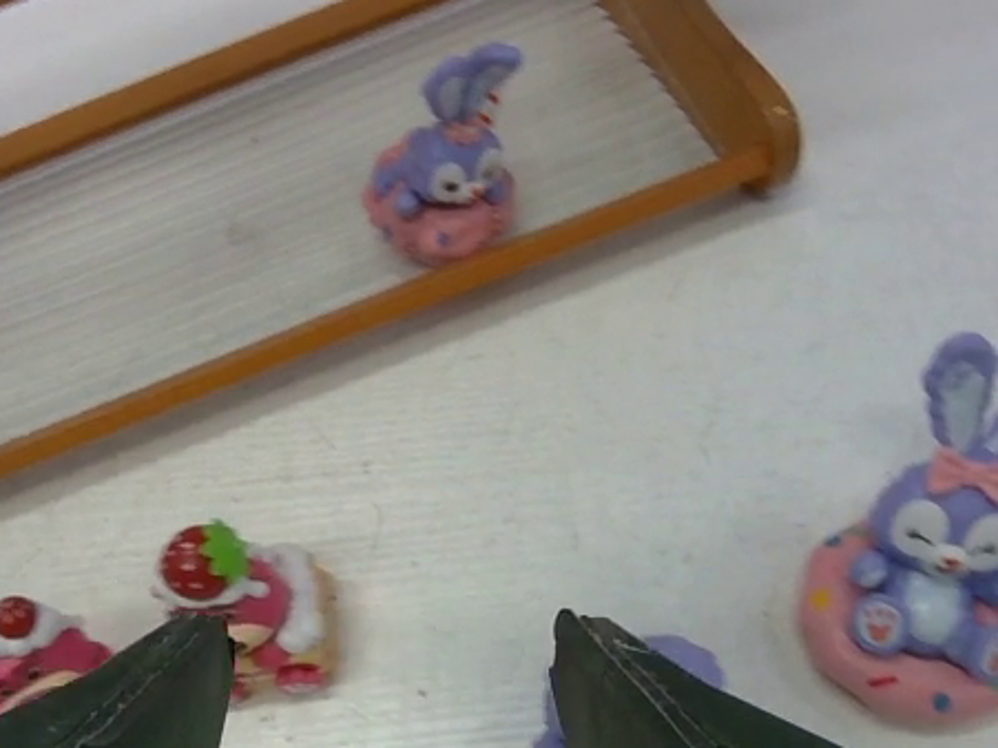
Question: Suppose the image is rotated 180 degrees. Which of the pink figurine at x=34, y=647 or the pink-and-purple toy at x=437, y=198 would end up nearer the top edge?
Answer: the pink figurine

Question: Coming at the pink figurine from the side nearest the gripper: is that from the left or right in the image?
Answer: right

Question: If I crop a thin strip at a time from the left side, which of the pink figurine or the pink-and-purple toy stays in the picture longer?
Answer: the pink-and-purple toy

